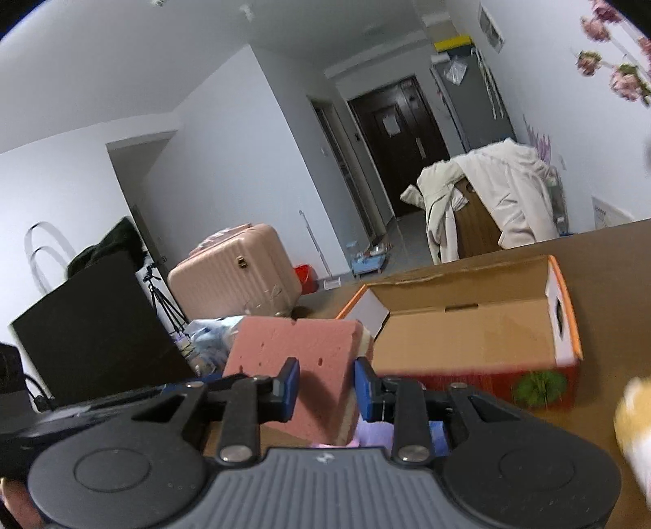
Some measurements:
1. Is the pink suitcase @ <236, 281> located more distant from the camera compared to the coat-draped chair @ <488, 200>?
no
2. Could you check which is nearer to the camera, the open cardboard box @ <468, 326> or pixel <162, 186>?
the open cardboard box @ <468, 326>
3. Length of the straight line joining pixel <162, 186> and pixel <156, 112> (metres)?
1.03 m
4. Pixel <372, 428> vs pixel <372, 264>: is the first one nearer the camera?
yes
5. Is pixel <287, 51> nearer to the camera than pixel <450, 270>, or the other way round?
pixel <450, 270>
6. Could you tell me how far apart pixel <287, 51> and the coat-draped chair @ <488, 200> really are (metres)?
3.15 m
